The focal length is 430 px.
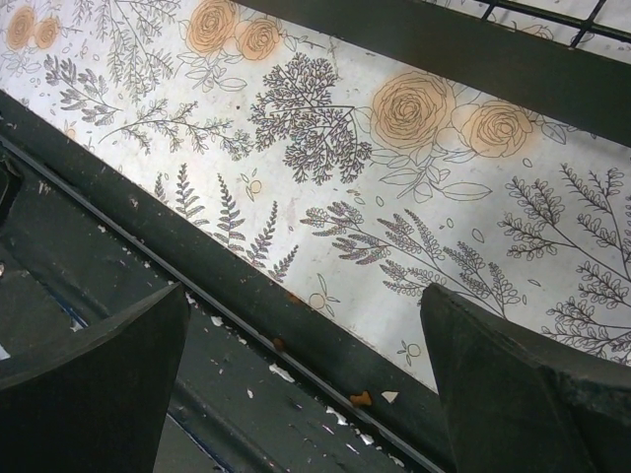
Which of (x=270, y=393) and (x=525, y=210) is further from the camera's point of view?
(x=270, y=393)

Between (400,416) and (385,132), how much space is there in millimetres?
134

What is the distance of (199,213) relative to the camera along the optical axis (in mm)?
251

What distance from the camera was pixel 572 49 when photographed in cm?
11.4

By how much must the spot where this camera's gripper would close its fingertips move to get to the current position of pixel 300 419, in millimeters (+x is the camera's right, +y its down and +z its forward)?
(-3, 69, 58)

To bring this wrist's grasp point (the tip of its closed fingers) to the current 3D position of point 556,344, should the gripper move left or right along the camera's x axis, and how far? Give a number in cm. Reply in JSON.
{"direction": "right", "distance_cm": 5.6}

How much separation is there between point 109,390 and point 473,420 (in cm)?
8.5

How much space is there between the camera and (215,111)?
0.257 meters

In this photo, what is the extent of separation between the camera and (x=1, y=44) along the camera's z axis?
37.1cm

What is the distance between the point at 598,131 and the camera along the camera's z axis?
149 mm

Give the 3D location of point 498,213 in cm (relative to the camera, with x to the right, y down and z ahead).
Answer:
(7.8, -1.0, 18.4)

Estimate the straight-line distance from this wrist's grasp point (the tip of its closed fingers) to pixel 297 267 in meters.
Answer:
0.071

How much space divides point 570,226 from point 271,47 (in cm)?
18.1

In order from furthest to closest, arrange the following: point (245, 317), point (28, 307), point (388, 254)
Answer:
point (28, 307), point (245, 317), point (388, 254)

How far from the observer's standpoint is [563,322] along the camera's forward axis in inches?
6.65

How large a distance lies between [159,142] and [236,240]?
9.2 cm

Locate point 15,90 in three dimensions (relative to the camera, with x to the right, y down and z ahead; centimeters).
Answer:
(-25.4, -12.4, 35.3)

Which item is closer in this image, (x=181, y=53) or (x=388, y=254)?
(x=388, y=254)

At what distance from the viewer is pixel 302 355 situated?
217 mm

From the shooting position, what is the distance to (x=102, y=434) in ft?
0.284

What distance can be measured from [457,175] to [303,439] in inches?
5.68

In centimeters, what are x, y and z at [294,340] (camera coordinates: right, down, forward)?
(-1.1, 5.4, 21.9)

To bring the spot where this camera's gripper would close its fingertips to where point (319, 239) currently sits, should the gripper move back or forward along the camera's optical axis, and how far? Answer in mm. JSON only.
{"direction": "forward", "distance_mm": 68}

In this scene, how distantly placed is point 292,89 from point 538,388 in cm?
20.2

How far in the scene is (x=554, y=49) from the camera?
0.118 meters

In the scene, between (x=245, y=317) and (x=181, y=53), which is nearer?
(x=245, y=317)

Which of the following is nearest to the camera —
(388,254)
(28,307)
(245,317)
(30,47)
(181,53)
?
(388,254)
